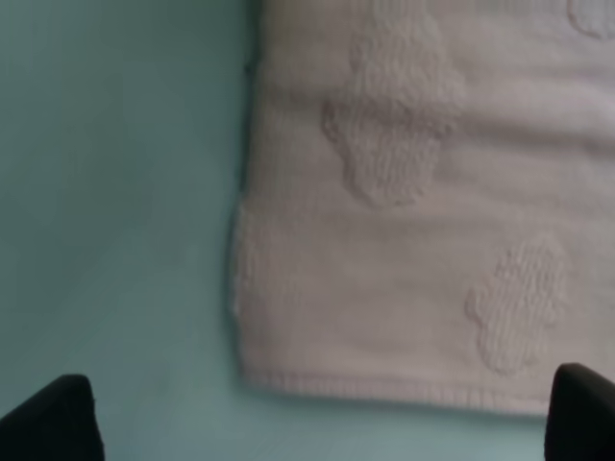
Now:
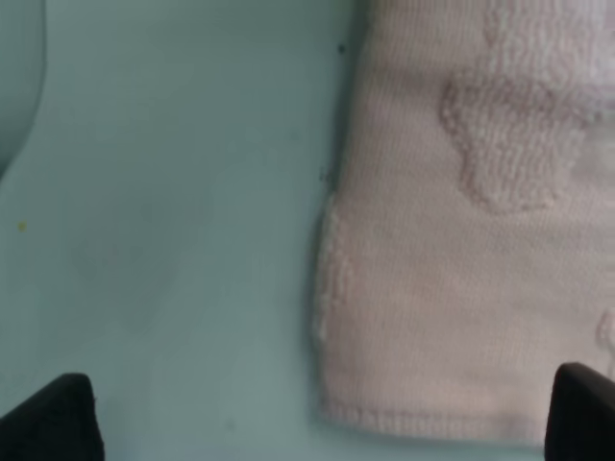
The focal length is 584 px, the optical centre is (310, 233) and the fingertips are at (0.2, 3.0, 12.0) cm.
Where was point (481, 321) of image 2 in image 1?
[369, 297]
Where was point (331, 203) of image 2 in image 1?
[239, 199]
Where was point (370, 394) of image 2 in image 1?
[277, 359]
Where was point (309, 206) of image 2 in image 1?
[223, 199]
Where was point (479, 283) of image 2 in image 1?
[365, 266]
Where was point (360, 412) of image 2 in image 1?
[270, 375]
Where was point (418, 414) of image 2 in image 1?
[318, 376]
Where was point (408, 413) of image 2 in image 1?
[310, 375]
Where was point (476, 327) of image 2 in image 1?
[365, 302]
